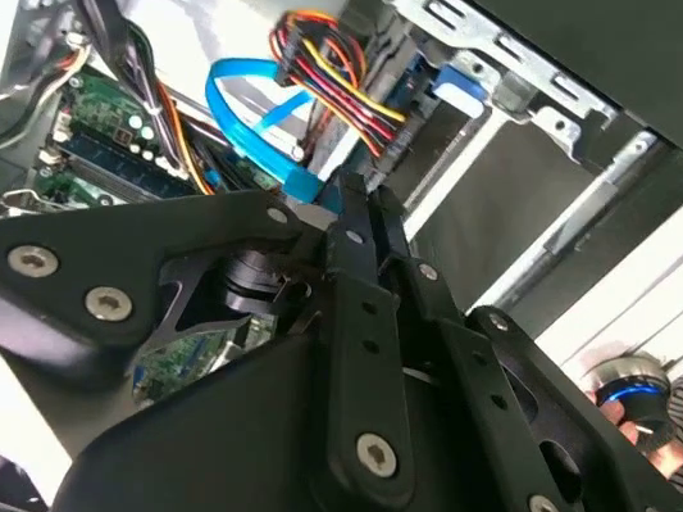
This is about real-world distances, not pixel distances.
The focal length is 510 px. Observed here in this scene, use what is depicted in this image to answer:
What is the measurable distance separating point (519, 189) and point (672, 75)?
10.6 cm

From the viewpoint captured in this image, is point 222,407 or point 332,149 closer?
point 222,407

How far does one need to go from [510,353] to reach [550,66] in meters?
0.09

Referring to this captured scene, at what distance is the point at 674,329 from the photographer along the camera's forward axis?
0.42 m

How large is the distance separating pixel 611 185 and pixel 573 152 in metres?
0.02

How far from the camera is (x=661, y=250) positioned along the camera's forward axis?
15.08 inches

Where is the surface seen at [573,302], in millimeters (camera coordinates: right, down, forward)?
(87, 17, 194)

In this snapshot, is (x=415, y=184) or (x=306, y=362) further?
(x=415, y=184)

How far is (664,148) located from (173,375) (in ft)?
1.32

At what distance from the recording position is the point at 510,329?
0.12 meters

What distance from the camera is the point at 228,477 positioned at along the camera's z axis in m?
0.06

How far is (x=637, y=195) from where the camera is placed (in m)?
0.17

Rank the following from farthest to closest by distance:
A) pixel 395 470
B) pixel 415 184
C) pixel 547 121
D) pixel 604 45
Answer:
pixel 415 184 > pixel 547 121 > pixel 604 45 > pixel 395 470

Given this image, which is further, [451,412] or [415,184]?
[415,184]

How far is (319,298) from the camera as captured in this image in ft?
0.33

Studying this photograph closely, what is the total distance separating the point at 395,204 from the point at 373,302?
0.07 meters

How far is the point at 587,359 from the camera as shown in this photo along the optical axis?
0.45 metres

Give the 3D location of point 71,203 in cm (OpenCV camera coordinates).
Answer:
(-19.2, -3.7, 35.1)

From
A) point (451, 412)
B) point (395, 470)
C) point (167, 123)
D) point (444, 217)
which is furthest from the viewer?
point (444, 217)

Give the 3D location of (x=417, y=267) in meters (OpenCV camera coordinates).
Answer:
(0.020, 0.003, 0.133)

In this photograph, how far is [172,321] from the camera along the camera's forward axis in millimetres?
98

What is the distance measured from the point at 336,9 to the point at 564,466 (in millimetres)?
276

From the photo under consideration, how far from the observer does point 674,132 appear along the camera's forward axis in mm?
158
